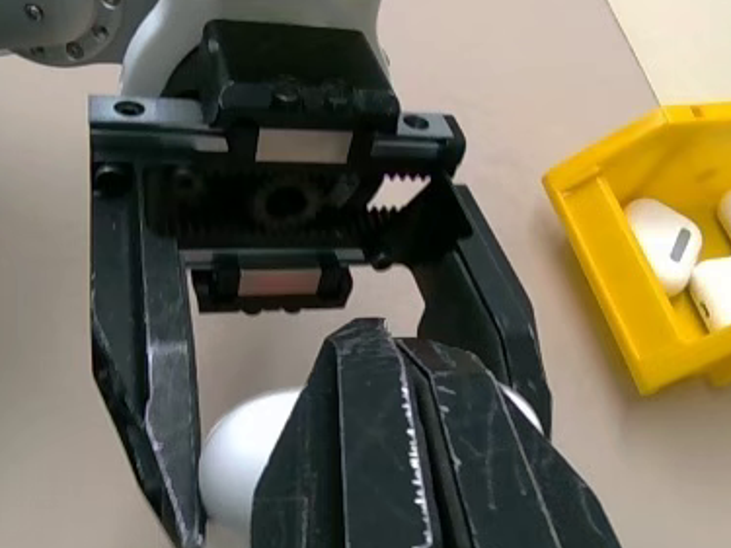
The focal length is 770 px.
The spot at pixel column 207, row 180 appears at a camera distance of 15.4 centimetres.
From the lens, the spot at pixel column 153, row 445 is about 11.2 centimetres away.
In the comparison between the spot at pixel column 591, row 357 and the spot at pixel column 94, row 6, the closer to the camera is the spot at pixel column 94, row 6.
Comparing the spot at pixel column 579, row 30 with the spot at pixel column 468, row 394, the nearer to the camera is the spot at pixel column 468, row 394.
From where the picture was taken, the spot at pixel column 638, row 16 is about 49.6 centimetres away.
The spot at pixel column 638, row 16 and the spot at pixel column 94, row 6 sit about 38.2 centimetres from each other.
